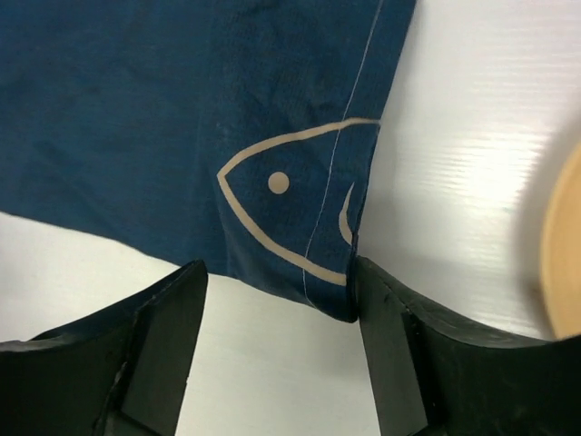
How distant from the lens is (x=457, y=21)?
0.612ft

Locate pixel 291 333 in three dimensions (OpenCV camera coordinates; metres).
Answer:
(0.000, 0.072, 0.228)

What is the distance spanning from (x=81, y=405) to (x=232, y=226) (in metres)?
0.116

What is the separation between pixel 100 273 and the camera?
0.287 m

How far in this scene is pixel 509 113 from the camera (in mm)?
180

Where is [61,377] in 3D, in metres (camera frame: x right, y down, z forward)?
(-0.037, 0.025, 0.057)

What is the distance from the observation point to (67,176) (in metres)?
0.292

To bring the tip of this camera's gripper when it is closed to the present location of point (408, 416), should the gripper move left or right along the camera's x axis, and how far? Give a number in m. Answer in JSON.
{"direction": "right", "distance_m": 0.032}

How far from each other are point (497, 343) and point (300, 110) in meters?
0.150

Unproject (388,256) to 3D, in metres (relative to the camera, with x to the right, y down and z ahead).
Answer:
(0.055, 0.021, 0.204)

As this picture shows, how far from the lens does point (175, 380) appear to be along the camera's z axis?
0.109 metres

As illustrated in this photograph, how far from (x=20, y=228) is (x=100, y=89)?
0.495 ft

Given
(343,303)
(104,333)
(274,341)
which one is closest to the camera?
(104,333)

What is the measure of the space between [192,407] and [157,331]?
0.198 metres

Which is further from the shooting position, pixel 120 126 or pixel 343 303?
pixel 120 126

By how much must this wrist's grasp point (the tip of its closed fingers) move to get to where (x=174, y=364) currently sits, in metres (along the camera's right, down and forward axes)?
(-0.030, 0.024, -0.041)

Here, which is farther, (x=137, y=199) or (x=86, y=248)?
(x=86, y=248)

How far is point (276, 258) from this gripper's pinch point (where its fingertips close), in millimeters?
17

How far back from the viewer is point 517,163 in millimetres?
180

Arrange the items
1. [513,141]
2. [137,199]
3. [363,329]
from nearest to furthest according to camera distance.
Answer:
1. [363,329]
2. [513,141]
3. [137,199]

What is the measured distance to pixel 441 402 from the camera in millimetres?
65

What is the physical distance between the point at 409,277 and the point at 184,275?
130mm

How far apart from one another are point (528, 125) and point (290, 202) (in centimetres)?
12.5

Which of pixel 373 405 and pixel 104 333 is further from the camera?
pixel 373 405

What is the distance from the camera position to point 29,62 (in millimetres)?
301

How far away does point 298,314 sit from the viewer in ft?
0.741

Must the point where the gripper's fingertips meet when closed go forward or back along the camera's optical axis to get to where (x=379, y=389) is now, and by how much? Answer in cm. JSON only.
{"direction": "back", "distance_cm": 3.8}
